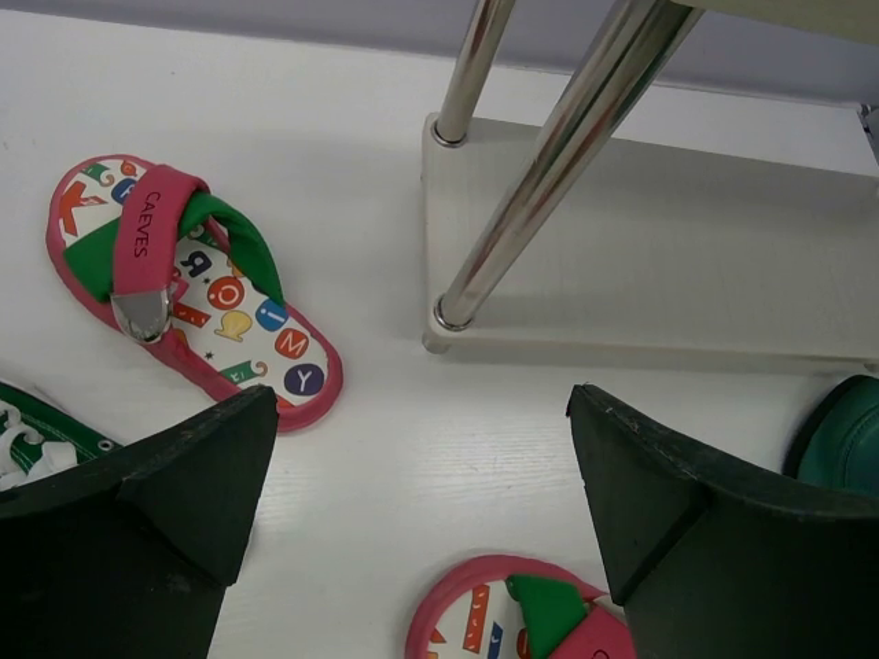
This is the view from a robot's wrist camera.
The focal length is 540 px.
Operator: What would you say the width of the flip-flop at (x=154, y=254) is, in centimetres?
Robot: roughly 11.4 centimetres
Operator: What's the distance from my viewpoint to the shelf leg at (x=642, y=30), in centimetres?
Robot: Depth: 15.8 centimetres.
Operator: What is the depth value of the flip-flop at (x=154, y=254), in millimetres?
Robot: 337 millimetres, roughly.
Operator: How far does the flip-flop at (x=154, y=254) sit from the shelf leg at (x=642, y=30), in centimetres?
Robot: Best guess: 30.3 centimetres.
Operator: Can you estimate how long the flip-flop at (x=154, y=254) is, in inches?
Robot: Approximately 9.7 inches.
